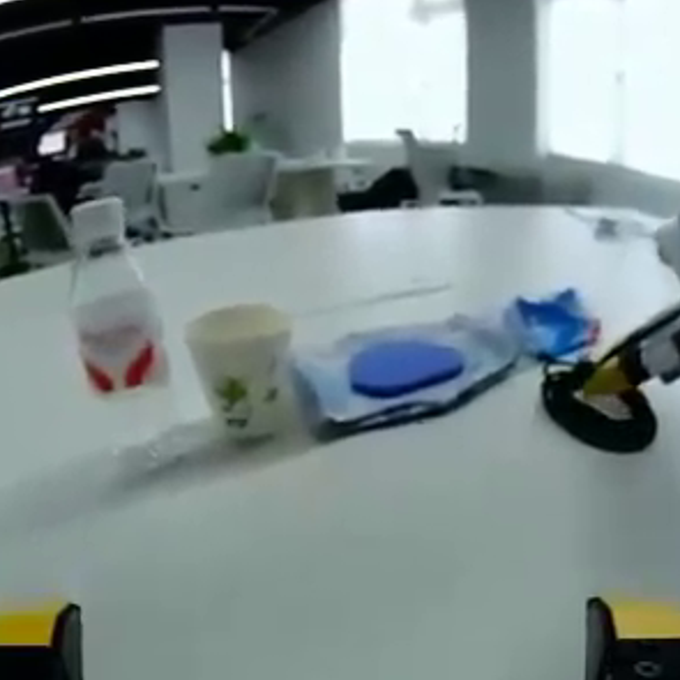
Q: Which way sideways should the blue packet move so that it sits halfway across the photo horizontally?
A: left
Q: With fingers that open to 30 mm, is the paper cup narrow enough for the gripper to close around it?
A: no
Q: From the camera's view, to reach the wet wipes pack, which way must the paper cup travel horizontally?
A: right
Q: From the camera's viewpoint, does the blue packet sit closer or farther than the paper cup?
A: farther
